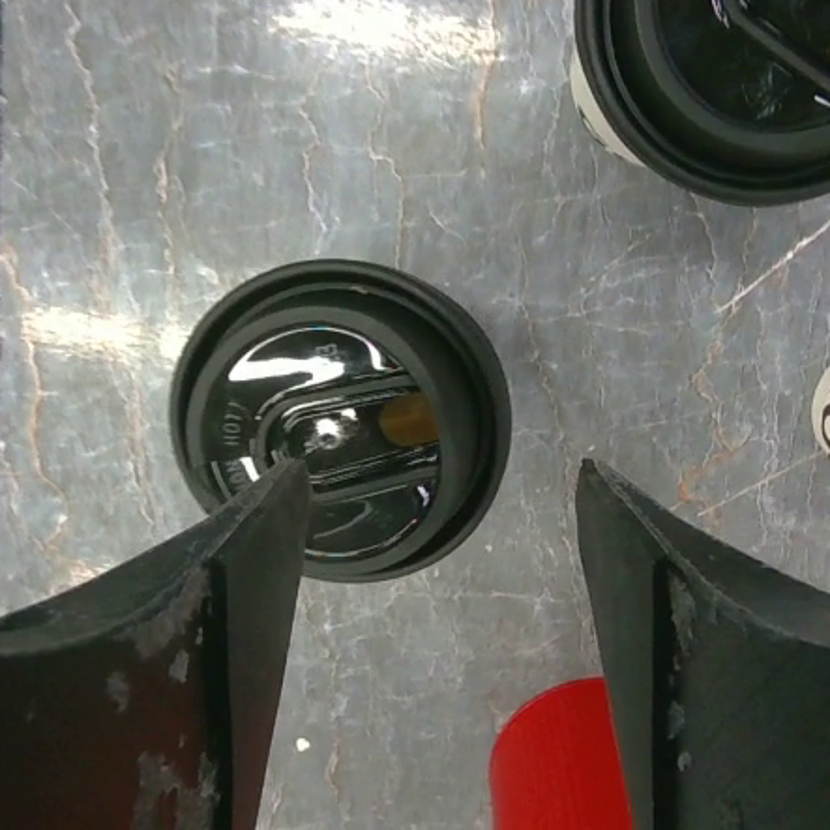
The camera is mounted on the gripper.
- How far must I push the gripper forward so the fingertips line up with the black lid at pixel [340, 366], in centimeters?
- Roughly 3.6 centimeters ahead of the tips.
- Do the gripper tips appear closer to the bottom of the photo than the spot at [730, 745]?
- No.
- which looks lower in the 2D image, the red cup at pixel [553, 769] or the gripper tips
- In the 2D image, the red cup at pixel [553, 769] appears lower than the gripper tips.
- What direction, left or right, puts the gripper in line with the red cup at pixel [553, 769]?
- The red cup at pixel [553, 769]? right.
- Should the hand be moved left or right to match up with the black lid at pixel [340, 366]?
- Looks like left.
